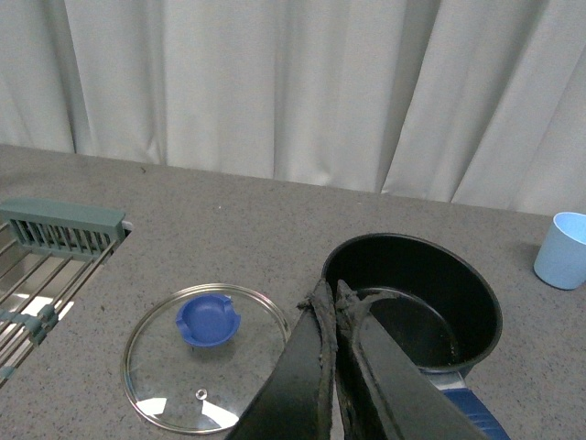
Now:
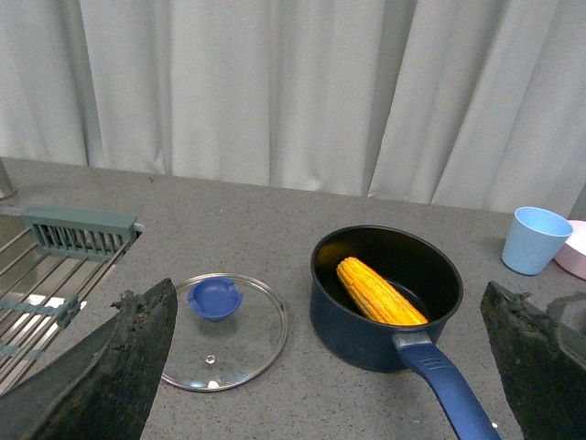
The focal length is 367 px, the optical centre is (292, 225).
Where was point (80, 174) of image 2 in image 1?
[65, 163]
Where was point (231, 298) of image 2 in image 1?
[227, 320]
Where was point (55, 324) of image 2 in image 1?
[28, 339]
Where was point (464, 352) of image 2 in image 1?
[496, 385]
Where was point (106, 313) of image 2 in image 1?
[84, 330]
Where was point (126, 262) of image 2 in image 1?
[111, 268]
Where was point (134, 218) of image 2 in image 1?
[122, 215]
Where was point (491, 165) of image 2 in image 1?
[522, 162]
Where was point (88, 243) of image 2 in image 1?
[72, 241]
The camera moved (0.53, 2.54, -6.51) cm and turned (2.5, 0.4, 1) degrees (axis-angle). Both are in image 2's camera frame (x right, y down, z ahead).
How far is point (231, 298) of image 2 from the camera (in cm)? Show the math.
Same point in image 1: (227, 320)
Lens distortion: small
With the camera's turn undone = (227, 320) rotated by (-2.5, -0.4, -1) degrees = (225, 339)
Shift in y = 339 − 298 = 41 px
Pixels from centre = 339 − 225 = 114 px
Depth = (focal length × move down − pixels from centre × move ahead) / shift = (367 × 2.54 − 114 × (-6.51)) / 41 = (932.18 − (-742.14)) / 41 = 1674.32 / 41 = 40.8 cm
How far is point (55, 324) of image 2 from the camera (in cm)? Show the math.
Same point in image 1: (28, 339)
Lens distortion: small
With the camera's turn undone = (28, 339) rotated by (-2.5, -0.4, -1) degrees = (22, 362)
Shift in y = 362 − 324 = 38 px
Pixels from centre = 362 − 225 = 137 px
Depth = (focal length × move down − pixels from centre × move ahead) / shift = (367 × 2.54 − 137 × (-6.51)) / 38 = (932.18 − (-891.87)) / 38 = 1824.05 / 38 = 48.0 cm
